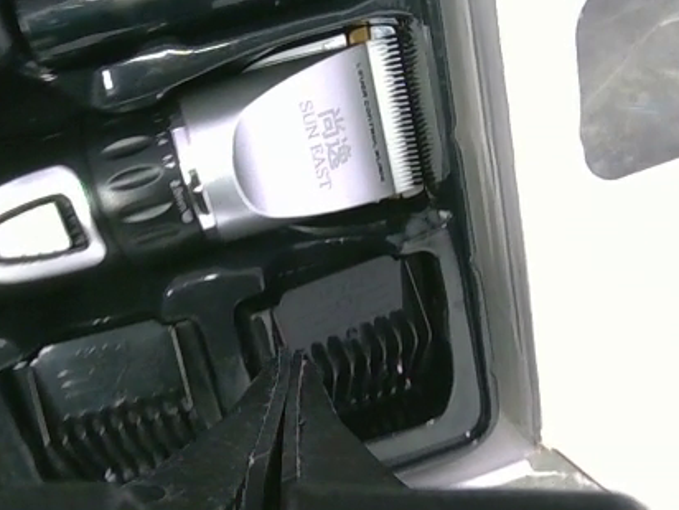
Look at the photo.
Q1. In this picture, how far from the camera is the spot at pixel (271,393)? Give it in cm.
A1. About 11.8 cm.

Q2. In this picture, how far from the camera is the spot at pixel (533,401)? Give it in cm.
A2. About 17.5 cm.

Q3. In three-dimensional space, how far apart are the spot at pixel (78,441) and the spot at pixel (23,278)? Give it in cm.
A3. About 4.6 cm.

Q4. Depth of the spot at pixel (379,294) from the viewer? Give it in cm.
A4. About 17.0 cm.

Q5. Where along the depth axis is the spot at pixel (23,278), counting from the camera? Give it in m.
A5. About 0.147 m.

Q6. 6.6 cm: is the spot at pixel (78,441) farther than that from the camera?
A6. Yep.

